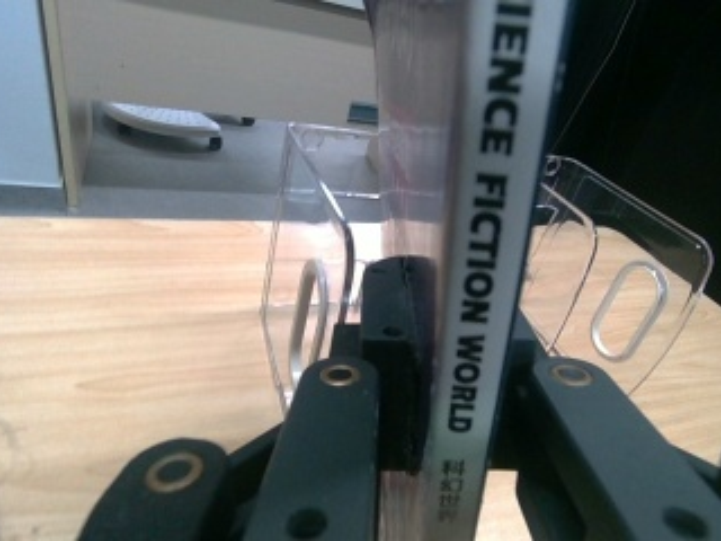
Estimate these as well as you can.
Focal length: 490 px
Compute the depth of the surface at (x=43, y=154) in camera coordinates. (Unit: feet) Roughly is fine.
4
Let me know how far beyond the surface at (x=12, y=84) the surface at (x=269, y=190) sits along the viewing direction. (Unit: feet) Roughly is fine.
2
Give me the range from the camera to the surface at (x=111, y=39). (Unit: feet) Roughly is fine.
4
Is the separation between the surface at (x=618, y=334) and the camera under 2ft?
yes
